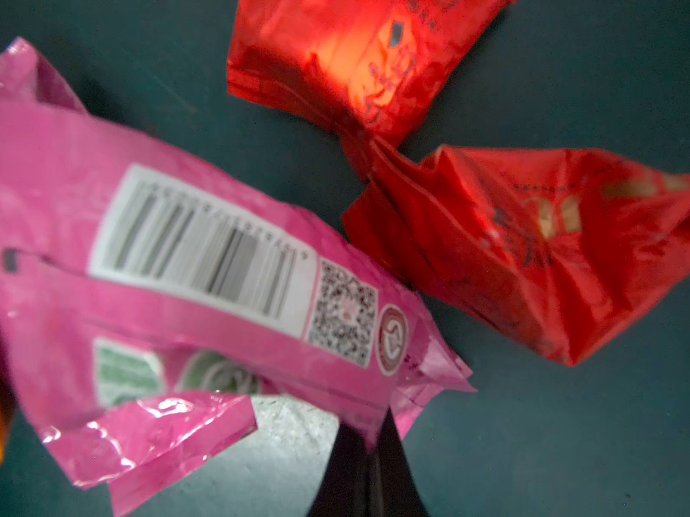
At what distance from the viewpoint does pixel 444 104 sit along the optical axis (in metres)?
0.103

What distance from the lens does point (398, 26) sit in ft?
0.239

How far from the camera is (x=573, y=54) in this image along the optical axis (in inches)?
3.93

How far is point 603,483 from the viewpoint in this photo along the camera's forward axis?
113 mm

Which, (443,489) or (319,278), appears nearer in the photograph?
(319,278)

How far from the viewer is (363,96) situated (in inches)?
3.03

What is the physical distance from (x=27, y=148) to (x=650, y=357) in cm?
18.2

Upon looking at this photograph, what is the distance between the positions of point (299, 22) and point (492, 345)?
0.382 feet

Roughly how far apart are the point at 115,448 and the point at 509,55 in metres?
0.177

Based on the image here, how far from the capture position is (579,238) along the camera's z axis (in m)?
0.064

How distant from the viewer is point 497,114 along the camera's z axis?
10.2 cm

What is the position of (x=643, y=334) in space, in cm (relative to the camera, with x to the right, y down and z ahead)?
(11.2, 2.7, 10.7)

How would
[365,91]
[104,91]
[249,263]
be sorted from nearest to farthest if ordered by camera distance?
1. [249,263]
2. [365,91]
3. [104,91]

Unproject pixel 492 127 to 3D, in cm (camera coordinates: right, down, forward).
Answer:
(5.3, -4.4, 10.3)

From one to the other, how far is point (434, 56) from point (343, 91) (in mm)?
25

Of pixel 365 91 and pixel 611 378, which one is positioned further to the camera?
pixel 611 378

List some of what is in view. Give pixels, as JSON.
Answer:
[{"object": "pink tea bag", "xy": [201, 276]}]

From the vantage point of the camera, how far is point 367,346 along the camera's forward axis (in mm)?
68
